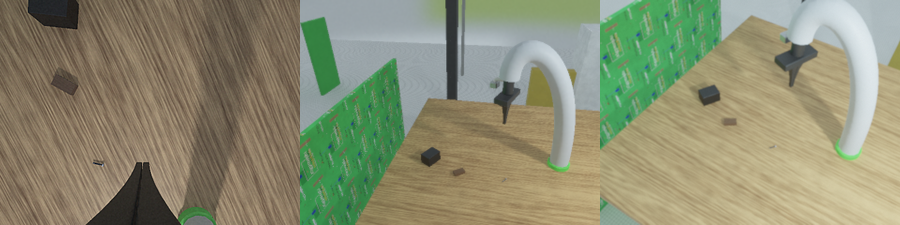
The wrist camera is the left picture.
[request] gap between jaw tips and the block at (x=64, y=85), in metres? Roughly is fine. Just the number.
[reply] 0.27
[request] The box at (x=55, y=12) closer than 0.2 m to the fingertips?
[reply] no
